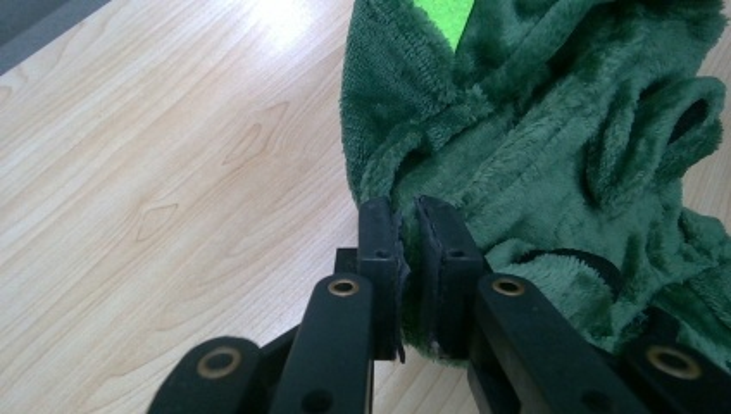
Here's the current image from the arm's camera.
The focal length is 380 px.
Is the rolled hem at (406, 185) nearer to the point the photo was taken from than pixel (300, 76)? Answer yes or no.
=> yes
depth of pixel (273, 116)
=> It's roughly 25.4 centimetres from the lens.
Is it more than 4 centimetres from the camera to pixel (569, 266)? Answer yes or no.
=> yes
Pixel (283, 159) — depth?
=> Close to 24.1 centimetres.
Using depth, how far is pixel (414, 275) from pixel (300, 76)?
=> It's about 21.5 centimetres.
